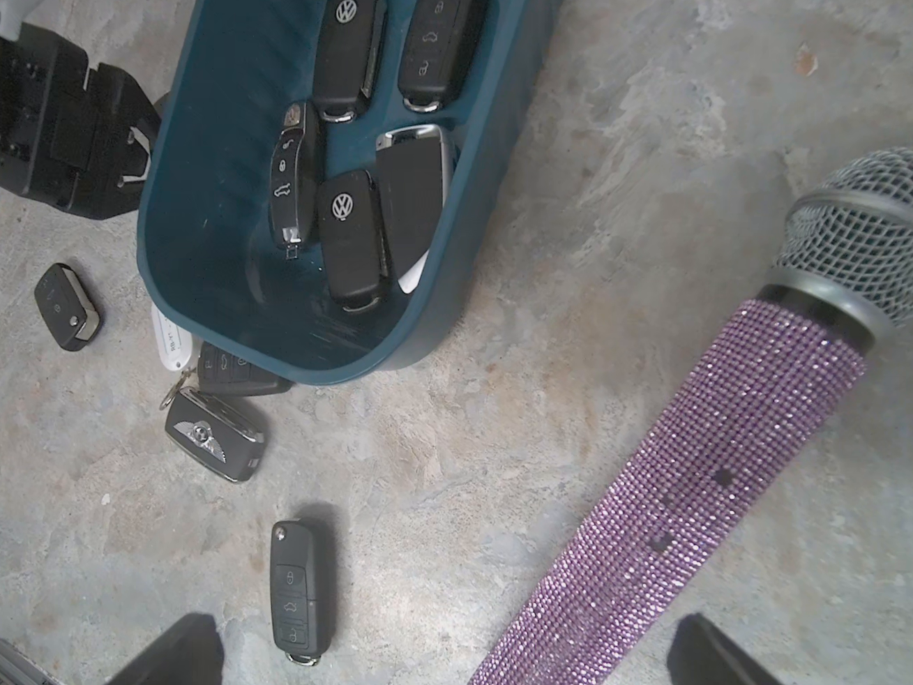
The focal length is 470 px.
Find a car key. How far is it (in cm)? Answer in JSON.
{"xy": [448, 12], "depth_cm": 23.2}
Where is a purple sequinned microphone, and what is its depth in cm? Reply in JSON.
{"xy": [885, 235], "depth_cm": 13.7}
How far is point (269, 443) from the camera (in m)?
0.28
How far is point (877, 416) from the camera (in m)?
0.17
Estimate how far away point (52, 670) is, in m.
0.34
